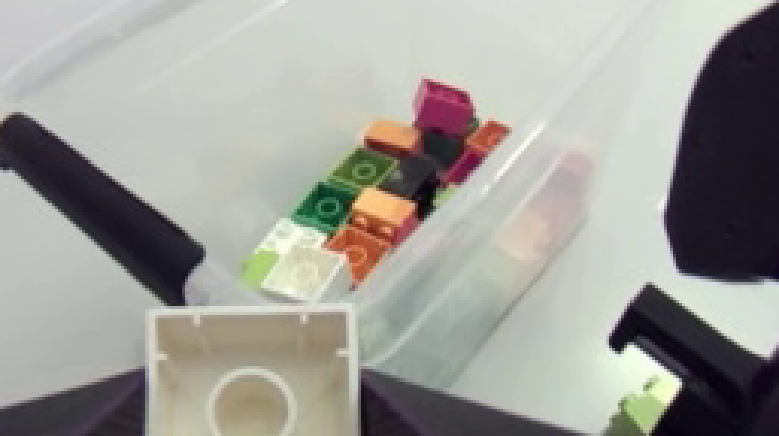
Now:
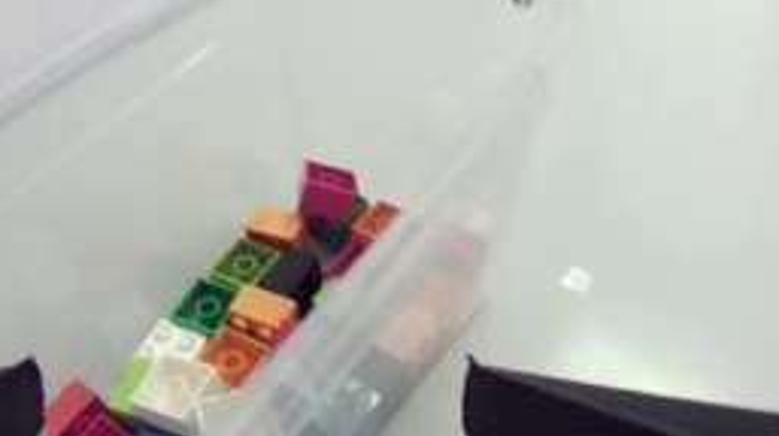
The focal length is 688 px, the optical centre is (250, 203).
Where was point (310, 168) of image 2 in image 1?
[428, 84]
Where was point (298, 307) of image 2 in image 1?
[419, 208]
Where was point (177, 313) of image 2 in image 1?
[298, 212]
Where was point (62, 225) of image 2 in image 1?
[202, 114]
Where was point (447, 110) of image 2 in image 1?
[560, 36]
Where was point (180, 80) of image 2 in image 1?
out of view
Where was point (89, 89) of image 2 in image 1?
out of view
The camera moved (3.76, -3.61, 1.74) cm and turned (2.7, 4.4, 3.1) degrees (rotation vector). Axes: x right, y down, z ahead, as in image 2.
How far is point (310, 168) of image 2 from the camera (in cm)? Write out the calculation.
Match in image 1: (428, 84)
Lens distortion: small
Without the rotation = (428, 84) rotated by (-2.7, -4.4, -3.1) degrees = (366, 111)
Disparity in y = 111 - 168 = -57 px
Pixels from centre = 111 - 203 = -92 px
Depth = (focal length * move down - pixels from centre * move ahead) / disparity = (688 * (-3.61) - (-92) * 1.74) / (-57) = (-2483.68 - (-160.08)) / (-57) = -2323.6 / (-57) = 40.8 cm
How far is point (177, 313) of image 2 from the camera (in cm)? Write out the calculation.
Match in image 1: (298, 212)
Lens distortion: small
Without the rotation = (298, 212) rotated by (-2.7, -4.4, -3.1) degrees = (246, 243)
Disparity in y = 243 - 313 = -70 px
Pixels from centre = 243 - 203 = 40 px
Depth = (focal length * move down - pixels from centre * move ahead) / disparity = (688 * (-3.61) - 40 * 1.74) / (-70) = (-2483.68 - 69.6) / (-70) = -2553.28 / (-70) = 36.5 cm
